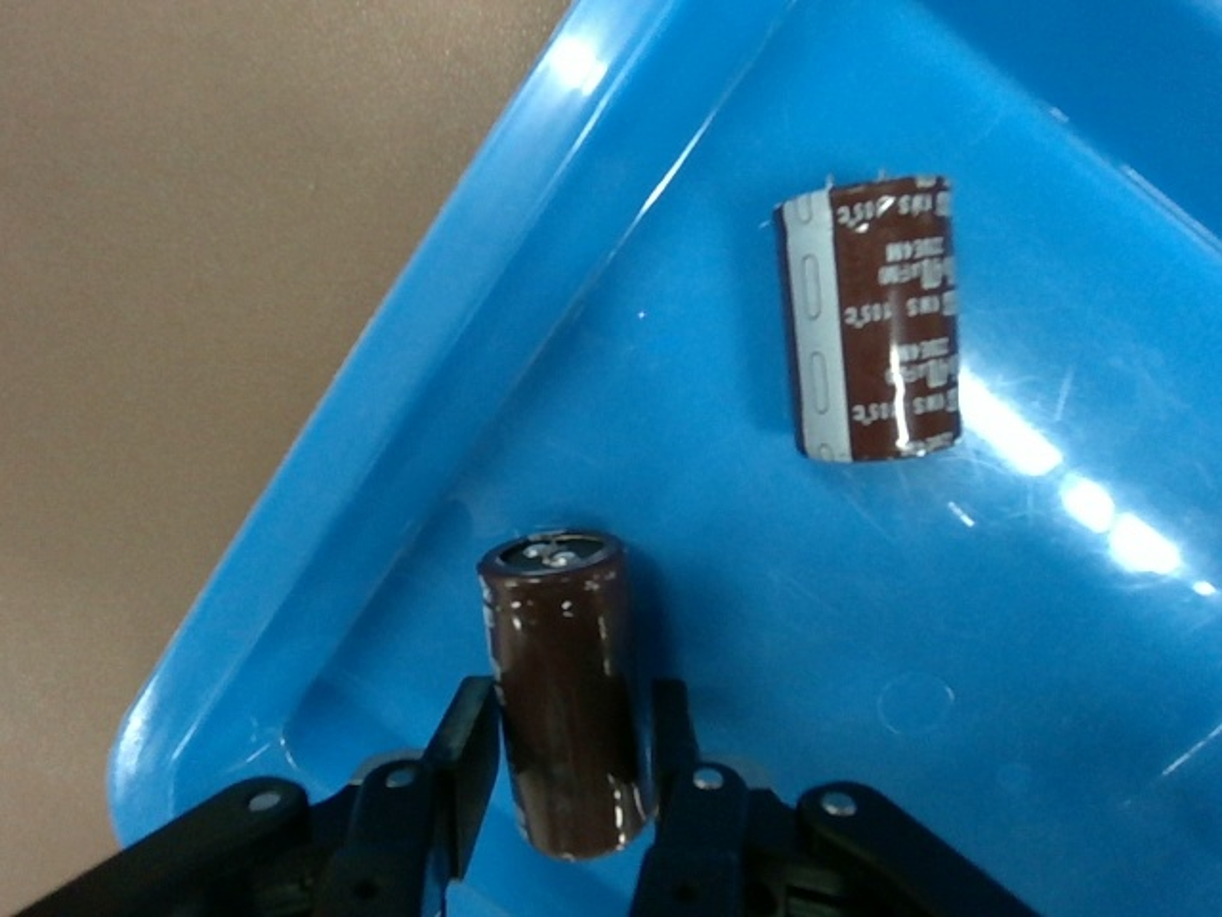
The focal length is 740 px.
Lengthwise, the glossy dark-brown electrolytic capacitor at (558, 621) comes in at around 64 mm.
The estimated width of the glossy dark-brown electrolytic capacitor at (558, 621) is 26 mm.
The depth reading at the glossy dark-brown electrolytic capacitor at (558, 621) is 135 mm.
